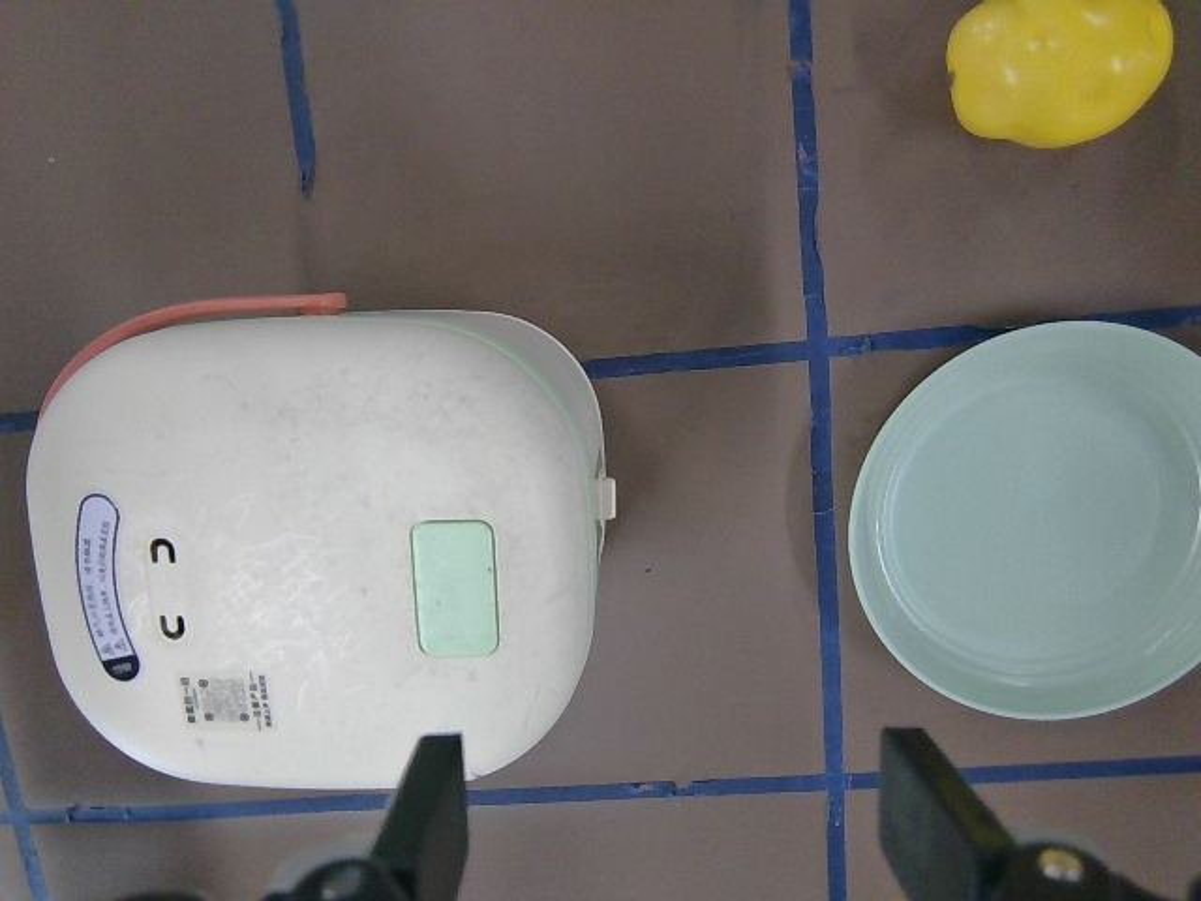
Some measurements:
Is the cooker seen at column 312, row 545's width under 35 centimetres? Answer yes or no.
yes
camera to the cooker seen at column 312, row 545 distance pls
Estimated at 272 millimetres.
